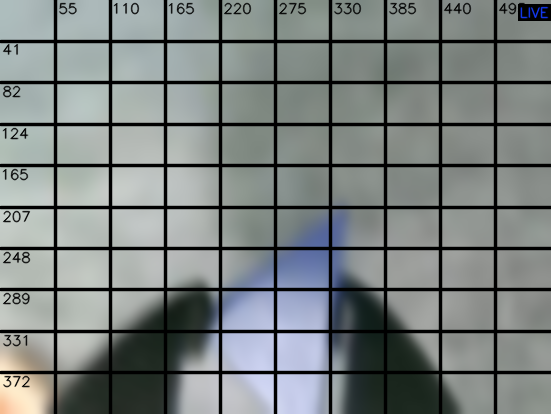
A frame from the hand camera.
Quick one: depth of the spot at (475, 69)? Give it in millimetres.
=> roughly 122 mm
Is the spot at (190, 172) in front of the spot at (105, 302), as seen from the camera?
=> yes
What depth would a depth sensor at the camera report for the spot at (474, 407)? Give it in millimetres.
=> roughly 170 mm
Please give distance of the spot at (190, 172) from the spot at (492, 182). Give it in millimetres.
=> roughly 82 mm
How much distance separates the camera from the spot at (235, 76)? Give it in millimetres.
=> roughly 125 mm
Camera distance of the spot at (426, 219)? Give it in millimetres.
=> roughly 140 mm
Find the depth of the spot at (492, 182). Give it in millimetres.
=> roughly 134 mm
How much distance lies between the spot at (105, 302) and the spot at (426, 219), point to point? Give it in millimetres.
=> roughly 103 mm
